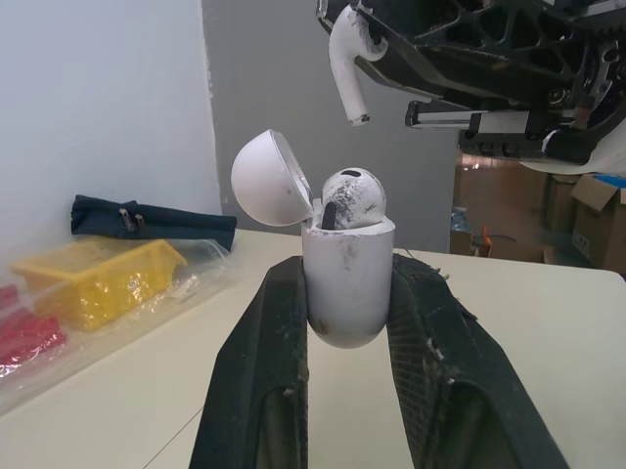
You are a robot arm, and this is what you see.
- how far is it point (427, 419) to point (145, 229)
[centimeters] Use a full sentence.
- The direct distance between point (427, 419) and point (145, 229) works out to 54.5 cm.
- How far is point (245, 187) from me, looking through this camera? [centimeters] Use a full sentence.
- In camera coordinates, point (245, 187) has a depth of 8.2 cm.
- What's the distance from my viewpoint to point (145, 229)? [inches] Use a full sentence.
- From the lens, point (145, 229) is about 21.4 in away.
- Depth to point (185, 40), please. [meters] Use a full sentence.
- The camera is separated from point (185, 40) by 0.805 m.
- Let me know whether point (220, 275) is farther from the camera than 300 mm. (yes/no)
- yes
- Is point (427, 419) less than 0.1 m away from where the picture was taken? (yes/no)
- yes
